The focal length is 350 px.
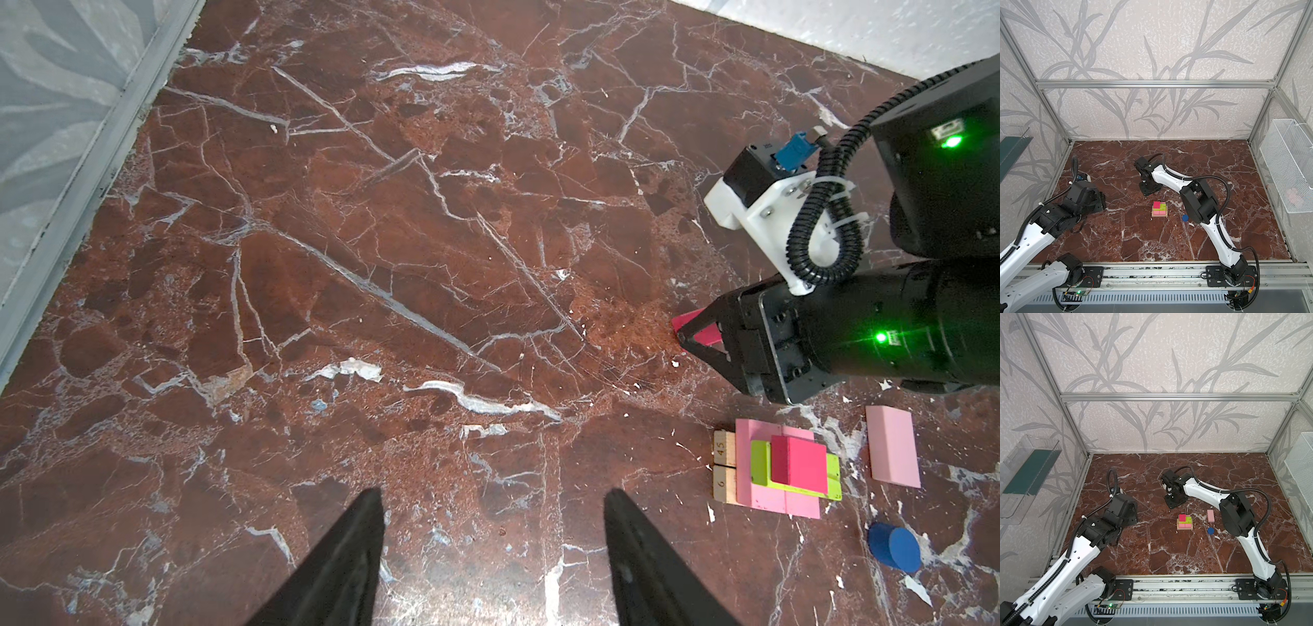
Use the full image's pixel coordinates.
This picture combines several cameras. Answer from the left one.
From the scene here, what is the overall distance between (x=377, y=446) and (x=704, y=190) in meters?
0.381

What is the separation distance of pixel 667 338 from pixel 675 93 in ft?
0.861

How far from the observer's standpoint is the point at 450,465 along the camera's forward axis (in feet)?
0.866

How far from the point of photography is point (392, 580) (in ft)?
0.790

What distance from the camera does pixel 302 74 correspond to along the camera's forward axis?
1.072ft

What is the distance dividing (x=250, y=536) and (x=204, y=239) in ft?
0.690

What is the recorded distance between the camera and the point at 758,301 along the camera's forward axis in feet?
0.679

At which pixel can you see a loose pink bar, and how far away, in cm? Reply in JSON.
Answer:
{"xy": [891, 447], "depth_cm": 30.5}

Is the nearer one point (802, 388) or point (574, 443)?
point (802, 388)

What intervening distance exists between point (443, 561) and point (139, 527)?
19.8 cm

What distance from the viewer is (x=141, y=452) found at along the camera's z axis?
0.780ft

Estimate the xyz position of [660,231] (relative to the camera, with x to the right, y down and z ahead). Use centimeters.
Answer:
(15.9, -7.3, 34.2)

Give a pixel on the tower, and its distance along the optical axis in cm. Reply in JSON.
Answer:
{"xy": [780, 468], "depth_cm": 24.4}

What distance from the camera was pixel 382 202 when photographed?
1.008 ft

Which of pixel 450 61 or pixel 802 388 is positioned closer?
pixel 802 388

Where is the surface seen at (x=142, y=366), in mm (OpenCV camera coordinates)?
(-254, 36, 250)

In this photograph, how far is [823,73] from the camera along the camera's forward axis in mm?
434

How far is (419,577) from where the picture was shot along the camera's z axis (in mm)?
243

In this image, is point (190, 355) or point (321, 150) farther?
point (321, 150)
